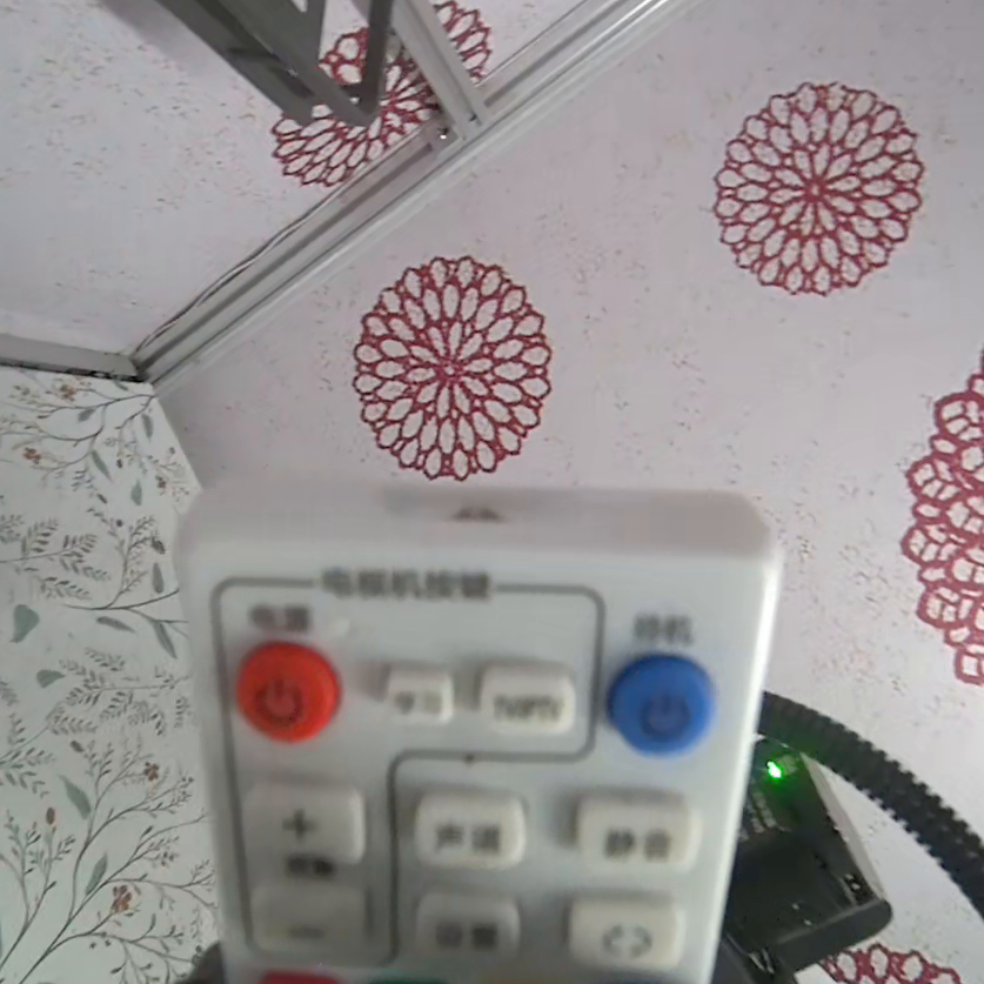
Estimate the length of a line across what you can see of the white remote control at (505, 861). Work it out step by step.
Physical size ≈ 4.4 cm
Opposite edges: (219, 861), (730, 861)
Size in pixels = 730 - 219 = 511 px
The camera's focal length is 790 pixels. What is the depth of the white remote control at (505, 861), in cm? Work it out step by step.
Distance = focal length × physical size / size in pixels = 790 × 4.4 / 511 = 6.8 cm
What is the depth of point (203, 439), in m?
0.88
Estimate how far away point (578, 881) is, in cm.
6.8
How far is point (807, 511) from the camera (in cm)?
72.5
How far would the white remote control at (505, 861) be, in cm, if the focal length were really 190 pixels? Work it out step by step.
Distance = focal length × physical size / size in pixels = 190 × 4.4 / 511 = 1.6 cm
